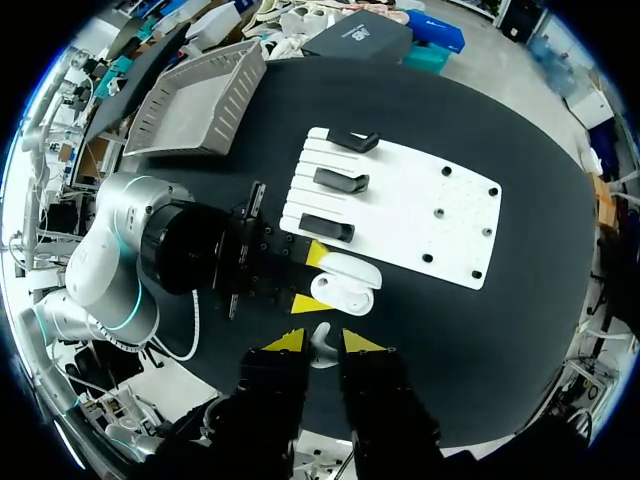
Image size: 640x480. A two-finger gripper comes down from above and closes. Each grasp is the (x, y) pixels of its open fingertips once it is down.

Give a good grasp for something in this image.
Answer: [[338, 200], [346, 169]]

